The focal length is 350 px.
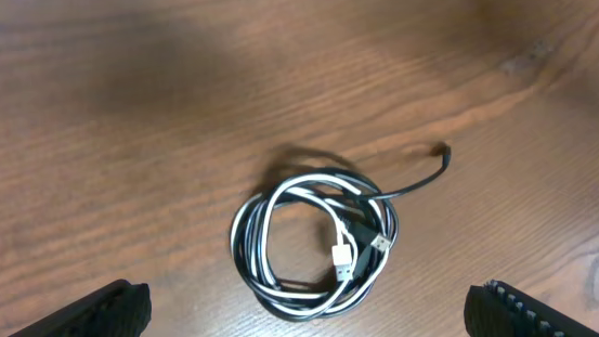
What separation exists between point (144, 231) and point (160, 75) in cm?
12.3

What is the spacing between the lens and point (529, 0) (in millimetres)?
396

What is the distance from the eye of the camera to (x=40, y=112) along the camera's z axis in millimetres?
260

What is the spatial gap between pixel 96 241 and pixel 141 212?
35mm

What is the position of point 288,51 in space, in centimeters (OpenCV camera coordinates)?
(-0.9, -10.4, 31.5)

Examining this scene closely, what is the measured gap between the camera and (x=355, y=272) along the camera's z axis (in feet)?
0.895

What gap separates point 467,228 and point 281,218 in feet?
0.592

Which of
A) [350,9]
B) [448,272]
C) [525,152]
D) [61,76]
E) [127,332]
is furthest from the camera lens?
[525,152]

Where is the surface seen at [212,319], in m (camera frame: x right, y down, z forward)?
(-0.065, 0.114, 0.264)

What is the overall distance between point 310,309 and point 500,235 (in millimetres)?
208

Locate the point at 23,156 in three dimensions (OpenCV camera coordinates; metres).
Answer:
(-0.195, -0.008, 0.253)

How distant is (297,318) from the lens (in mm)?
264

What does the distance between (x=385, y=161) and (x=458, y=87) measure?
118mm

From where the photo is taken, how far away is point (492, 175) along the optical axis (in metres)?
0.345

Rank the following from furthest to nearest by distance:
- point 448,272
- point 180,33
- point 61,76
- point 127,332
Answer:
point 448,272 > point 180,33 > point 61,76 > point 127,332

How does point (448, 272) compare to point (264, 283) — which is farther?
point (448, 272)

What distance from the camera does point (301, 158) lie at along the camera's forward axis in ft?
0.989

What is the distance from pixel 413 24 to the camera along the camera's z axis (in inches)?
13.84

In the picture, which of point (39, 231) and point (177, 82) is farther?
point (177, 82)

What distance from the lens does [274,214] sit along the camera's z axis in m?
0.288

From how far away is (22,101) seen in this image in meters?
0.259

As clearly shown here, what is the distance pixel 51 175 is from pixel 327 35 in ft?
0.822
